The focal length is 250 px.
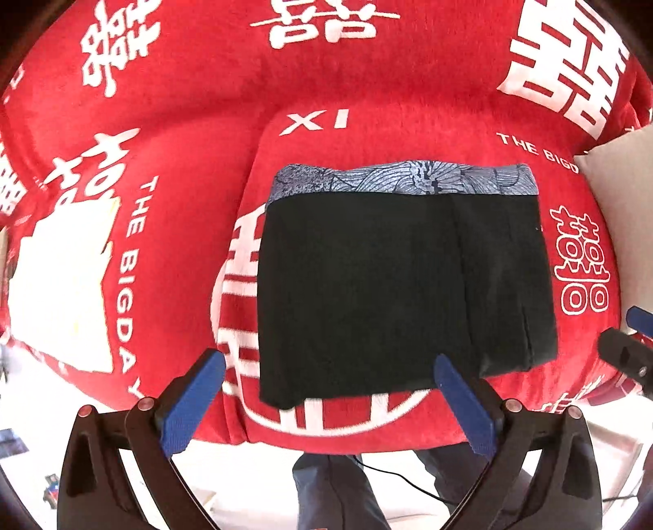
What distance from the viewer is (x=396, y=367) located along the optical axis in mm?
175

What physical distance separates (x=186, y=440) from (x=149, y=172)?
41.8 centimetres

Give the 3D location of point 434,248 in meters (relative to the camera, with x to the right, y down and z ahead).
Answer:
(0.086, -0.024, 0.185)

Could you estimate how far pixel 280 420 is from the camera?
25.2 centimetres

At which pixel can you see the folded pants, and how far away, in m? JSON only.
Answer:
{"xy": [400, 285], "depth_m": 0.184}

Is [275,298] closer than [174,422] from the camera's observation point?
No

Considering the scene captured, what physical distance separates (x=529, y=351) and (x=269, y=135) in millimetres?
424

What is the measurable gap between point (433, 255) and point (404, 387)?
105 mm

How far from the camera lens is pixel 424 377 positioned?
17.1cm

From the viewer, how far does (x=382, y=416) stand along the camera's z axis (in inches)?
9.38

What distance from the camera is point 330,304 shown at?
18.6 cm

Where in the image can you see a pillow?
(620, 203)

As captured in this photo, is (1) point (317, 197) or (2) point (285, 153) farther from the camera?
(2) point (285, 153)

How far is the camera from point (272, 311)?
19.2 centimetres

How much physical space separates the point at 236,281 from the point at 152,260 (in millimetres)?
134

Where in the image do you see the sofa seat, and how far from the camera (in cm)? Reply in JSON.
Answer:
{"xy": [408, 139], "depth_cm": 29.7}

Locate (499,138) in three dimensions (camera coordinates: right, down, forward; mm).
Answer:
(283, -229, 290)

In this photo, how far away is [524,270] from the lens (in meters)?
0.169

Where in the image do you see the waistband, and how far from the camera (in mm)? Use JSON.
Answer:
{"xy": [404, 182], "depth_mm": 194}

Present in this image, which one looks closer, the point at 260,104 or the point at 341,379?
the point at 341,379

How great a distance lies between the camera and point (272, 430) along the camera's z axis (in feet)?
0.844
